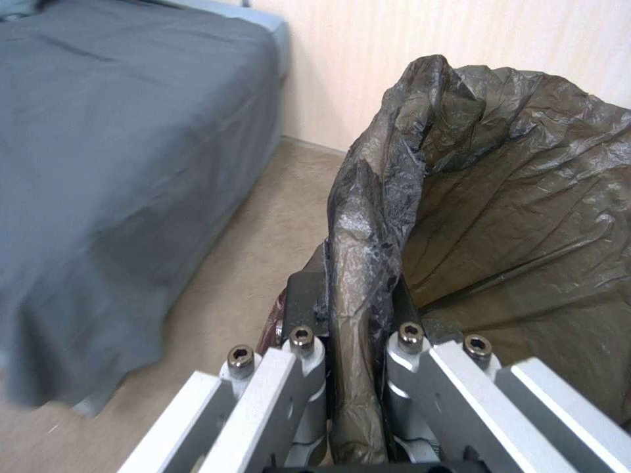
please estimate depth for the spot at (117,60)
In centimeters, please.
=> approx. 58.8cm
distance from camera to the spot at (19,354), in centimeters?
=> approx. 35.2cm
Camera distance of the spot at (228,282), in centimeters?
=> approx. 71.5cm
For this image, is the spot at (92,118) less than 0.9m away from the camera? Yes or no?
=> yes
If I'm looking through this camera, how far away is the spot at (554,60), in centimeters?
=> approx. 72.6cm
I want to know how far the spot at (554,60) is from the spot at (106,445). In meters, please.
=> approx. 1.072m
